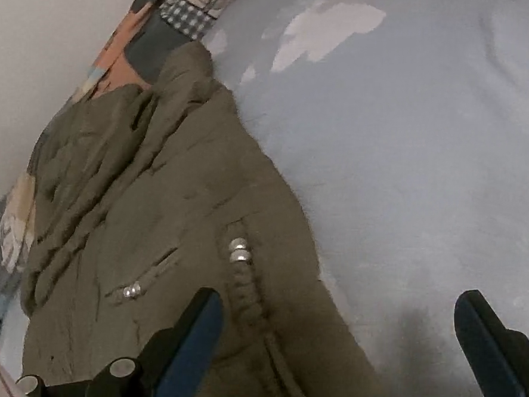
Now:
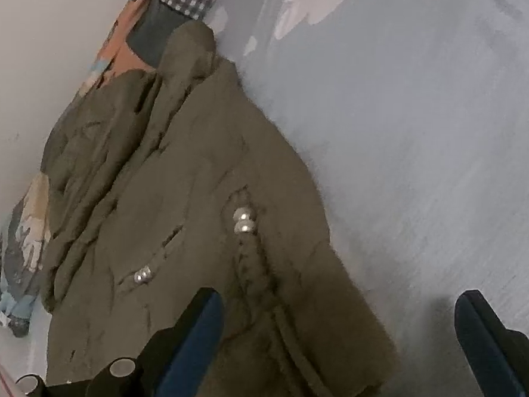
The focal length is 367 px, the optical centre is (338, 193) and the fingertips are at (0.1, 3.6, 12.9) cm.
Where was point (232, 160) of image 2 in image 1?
[229, 190]
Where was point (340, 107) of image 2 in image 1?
[333, 148]
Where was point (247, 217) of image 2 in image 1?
[242, 247]
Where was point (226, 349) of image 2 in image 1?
[218, 367]
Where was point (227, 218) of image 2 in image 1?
[223, 245]
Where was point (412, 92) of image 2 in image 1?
[403, 140]
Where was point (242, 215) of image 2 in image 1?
[238, 245]
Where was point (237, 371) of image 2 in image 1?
[228, 387]
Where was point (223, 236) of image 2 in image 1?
[219, 261]
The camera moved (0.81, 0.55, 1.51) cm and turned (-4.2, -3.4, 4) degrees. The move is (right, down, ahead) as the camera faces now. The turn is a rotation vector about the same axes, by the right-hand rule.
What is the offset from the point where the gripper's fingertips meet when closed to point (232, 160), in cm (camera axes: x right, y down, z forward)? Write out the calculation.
In image 1: (229, 190)
Lens distortion: small
With the camera's turn undone = (229, 190) rotated by (4.2, 3.4, -4) degrees = (251, 170)
Parallax in x = 251 - 232 = 19 px
Pixels from centre = 251 - 338 = -87 px
Depth = (focal length * move right - pixels from centre * move ahead) / parallax = (367 * 0.81 - (-87) * 1.51) / 19 = (297.27 - (-131.37)) / 19 = 428.64 / 19 = 22.6 cm
Right of the camera ~ -6.7 cm
Down from the camera ~ -2.1 cm
From the fingertips = (right, down, depth) - fingertips = (-6.7, -2.1, 22.6) - (0.1, 3.6, 12.9) = (-6.8, -5.7, 9.7) cm
Would closing now pinch that exact spot? no
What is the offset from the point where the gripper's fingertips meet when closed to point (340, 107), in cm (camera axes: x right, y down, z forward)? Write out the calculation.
In image 1: (333, 148)
Lens distortion: small
With the camera's turn undone = (333, 148) rotated by (4.2, 3.4, -4) degrees = (351, 120)
Parallax in y = 120 - 107 = 13 px
Pixels from centre = 120 - 193 = -73 px
Depth = (focal length * move down - pixels from centre * move ahead) / parallax = (367 * 0.55 - (-73) * 1.51) / 13 = (201.85 - (-110.23)) / 13 = 312.08 / 13 = 24.0 cm
Right of the camera = (x - centre x) * depth / focal length = (340 - 338) * 24.0 / 367 = 0.1 cm
Down from the camera = (y - centre y) * depth / focal length = (107 - 193) * 24.0 / 367 = -5.6 cm
From the fingertips = (right, down, depth) - fingertips = (0.1, -5.6, 24.0) - (0.1, 3.6, 12.9) = (0.0, -9.2, 11.1) cm
Would closing now pinch that exact spot? no
